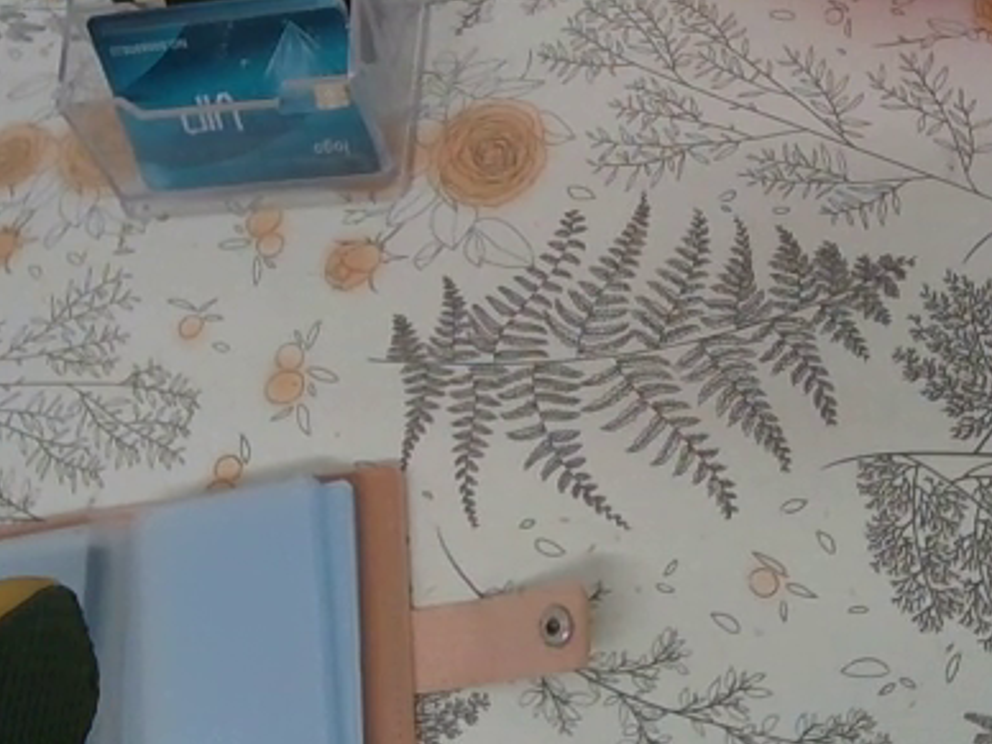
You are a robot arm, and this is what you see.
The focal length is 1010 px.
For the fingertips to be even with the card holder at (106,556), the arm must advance 155 mm.
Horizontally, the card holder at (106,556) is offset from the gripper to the left.
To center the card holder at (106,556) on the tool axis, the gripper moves 141 mm left and 134 mm down.
